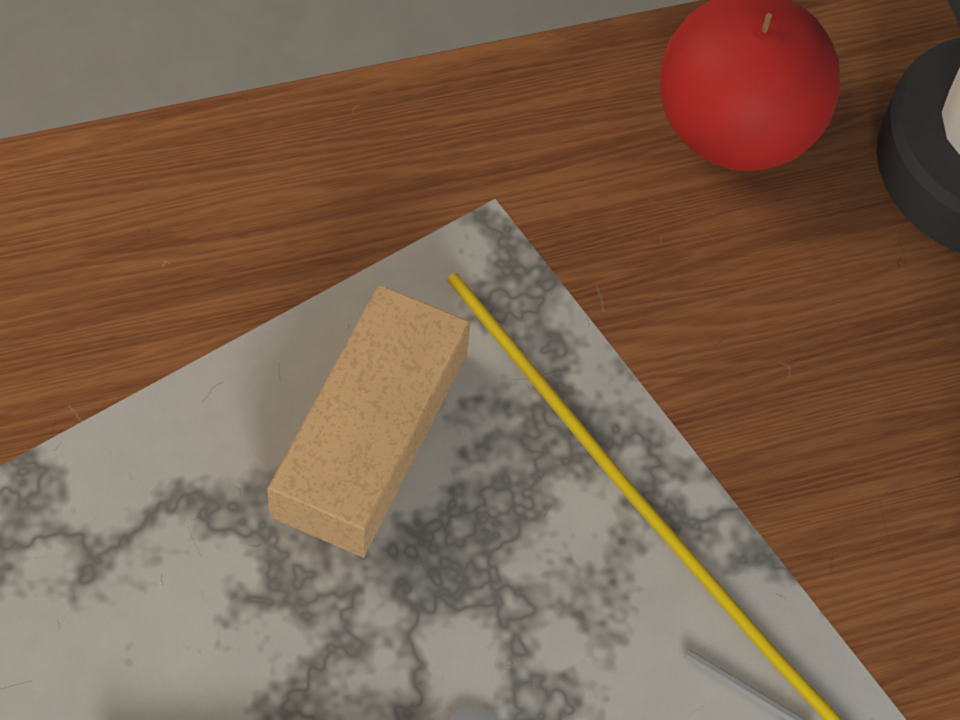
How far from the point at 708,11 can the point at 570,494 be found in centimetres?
22.5

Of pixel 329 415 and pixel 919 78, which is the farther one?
pixel 919 78

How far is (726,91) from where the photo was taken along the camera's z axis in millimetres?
860

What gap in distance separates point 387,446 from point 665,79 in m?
0.216

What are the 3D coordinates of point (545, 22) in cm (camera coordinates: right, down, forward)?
(6.2, -31.9, 187.1)

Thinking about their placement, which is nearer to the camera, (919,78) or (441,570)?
(441,570)

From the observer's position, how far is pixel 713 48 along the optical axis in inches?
33.98

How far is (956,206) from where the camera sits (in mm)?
875

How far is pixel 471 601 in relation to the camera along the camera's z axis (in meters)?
0.807

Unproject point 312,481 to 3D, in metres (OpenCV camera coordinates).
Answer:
(-0.067, 0.049, 0.796)

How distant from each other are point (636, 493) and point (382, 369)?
0.388 feet

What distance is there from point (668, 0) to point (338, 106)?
102.7 centimetres

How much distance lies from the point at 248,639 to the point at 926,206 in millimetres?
357

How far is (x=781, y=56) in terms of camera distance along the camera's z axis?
2.816 feet

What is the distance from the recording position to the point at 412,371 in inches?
32.39

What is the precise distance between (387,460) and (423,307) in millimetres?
73

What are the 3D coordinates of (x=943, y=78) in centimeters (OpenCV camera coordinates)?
(21.2, -12.9, 90.5)

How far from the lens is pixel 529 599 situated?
809 mm

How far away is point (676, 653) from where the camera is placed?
0.802m

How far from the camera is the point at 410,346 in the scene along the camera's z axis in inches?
32.61

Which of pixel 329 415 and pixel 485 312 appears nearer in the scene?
pixel 329 415
